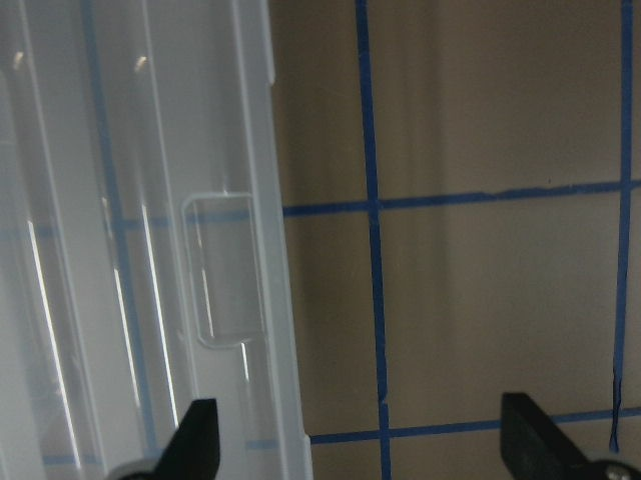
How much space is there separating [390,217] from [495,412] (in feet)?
0.77

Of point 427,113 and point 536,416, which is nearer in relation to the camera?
point 536,416

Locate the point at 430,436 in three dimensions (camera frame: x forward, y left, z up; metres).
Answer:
(0.483, -0.112, -0.204)

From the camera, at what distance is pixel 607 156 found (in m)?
0.43

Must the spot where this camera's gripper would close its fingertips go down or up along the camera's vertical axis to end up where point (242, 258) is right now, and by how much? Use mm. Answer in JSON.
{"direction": "up", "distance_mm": 40}

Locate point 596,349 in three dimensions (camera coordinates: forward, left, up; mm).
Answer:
(469, -276, -111)

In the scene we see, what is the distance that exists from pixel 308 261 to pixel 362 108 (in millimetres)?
150

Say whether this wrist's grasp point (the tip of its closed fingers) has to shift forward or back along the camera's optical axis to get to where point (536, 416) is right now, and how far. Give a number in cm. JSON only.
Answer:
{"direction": "back", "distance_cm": 3.3}

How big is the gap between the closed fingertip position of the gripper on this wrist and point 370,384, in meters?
0.33

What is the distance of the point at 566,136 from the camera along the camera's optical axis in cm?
42.8

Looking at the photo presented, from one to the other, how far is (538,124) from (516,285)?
0.503 ft

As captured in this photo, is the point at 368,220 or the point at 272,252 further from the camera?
the point at 368,220

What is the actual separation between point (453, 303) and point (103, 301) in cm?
33.8

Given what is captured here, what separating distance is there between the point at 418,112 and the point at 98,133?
288 mm

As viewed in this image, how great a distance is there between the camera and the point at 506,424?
0.14 metres

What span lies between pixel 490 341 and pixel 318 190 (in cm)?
22.8

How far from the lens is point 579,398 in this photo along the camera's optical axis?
1.569ft

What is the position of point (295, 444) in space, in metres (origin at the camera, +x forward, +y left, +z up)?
(0.285, 0.016, -0.125)

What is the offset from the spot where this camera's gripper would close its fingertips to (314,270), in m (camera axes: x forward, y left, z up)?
(0.287, 0.019, 0.028)

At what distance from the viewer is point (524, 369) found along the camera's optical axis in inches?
18.54

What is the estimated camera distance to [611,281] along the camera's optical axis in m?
0.46

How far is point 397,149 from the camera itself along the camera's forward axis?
1.402 ft

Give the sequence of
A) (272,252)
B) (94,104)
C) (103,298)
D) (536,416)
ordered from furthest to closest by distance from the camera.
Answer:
(103,298) → (94,104) → (272,252) → (536,416)

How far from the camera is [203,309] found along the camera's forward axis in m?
0.45

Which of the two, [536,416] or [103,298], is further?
[103,298]

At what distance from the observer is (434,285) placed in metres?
0.45

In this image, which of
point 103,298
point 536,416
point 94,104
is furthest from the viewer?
point 103,298
